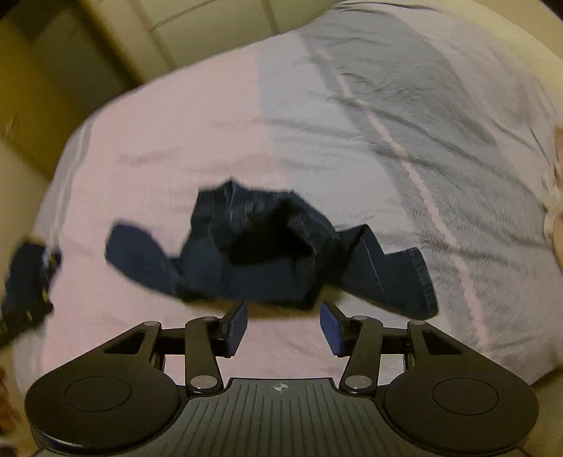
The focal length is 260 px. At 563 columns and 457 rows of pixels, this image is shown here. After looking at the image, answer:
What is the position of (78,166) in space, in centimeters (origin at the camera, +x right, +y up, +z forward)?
(-85.5, 33.3, 88.2)

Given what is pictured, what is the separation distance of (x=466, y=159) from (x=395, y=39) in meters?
0.397

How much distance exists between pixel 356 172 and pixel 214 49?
1712 mm

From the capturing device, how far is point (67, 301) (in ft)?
1.944

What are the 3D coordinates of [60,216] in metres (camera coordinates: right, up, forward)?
(-0.841, 0.103, 0.781)

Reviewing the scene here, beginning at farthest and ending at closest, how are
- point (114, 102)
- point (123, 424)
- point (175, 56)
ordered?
point (175, 56) → point (114, 102) → point (123, 424)

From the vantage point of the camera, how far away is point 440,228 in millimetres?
405

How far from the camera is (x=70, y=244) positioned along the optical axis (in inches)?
27.32

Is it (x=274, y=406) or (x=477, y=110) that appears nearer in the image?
(x=274, y=406)

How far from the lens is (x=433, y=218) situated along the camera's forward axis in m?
0.415

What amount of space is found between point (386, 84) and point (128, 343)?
0.709m

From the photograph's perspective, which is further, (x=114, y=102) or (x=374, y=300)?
(x=114, y=102)

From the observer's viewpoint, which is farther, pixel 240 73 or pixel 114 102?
pixel 114 102

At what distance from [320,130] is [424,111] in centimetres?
25.8

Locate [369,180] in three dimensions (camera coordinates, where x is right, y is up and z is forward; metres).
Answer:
(0.186, 0.122, 0.483)

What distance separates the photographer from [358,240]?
1.386 ft

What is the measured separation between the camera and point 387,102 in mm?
530

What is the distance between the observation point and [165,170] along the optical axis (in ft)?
2.169

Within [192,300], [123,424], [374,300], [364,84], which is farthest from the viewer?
[364,84]

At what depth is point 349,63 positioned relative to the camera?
2.008 ft

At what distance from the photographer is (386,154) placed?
0.494 metres

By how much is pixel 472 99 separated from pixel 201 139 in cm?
71.1

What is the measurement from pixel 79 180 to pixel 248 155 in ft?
2.520
